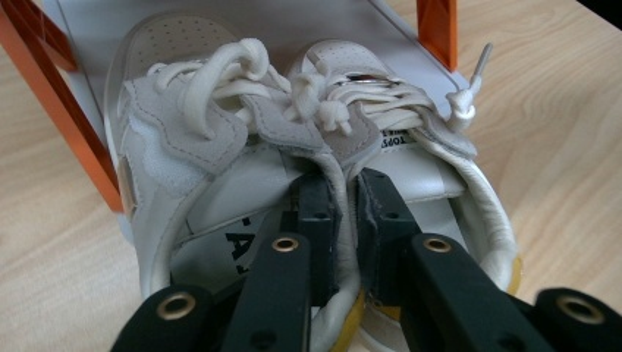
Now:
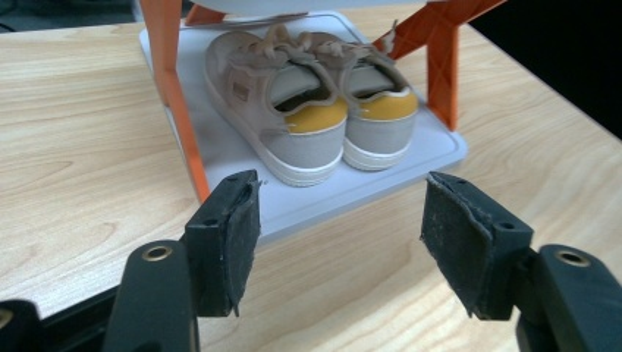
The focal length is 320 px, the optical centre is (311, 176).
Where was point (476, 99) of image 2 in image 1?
[482, 26]
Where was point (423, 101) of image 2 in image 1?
[413, 36]
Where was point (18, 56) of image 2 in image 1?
out of view
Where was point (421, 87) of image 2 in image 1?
[411, 17]
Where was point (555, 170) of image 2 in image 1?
[586, 111]
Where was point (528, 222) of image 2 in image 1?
[552, 183]
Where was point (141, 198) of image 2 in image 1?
[39, 199]
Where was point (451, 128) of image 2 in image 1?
[450, 68]
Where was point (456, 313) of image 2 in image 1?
hidden
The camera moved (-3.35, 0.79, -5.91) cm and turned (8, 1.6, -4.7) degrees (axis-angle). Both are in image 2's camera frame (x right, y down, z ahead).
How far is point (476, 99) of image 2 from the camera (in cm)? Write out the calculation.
Same point in image 1: (482, 26)
Lens distortion: small
With the camera's turn undone = (482, 26) rotated by (-8, -1.6, 4.7) degrees = (472, 92)
Parallax in y = 92 - 99 = -7 px, too small to triangulate
Depth: about 36.7 cm
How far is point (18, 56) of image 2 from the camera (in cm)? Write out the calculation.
Same point in image 1: out of view, so can't triangulate
Depth: about 28.0 cm
